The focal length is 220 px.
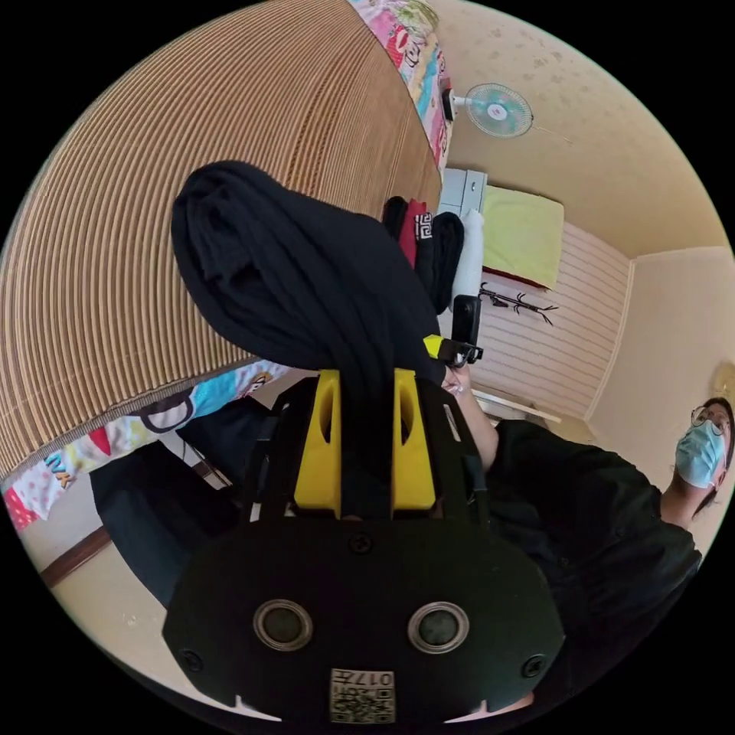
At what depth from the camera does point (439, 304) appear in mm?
816

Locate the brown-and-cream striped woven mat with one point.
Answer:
[115,230]
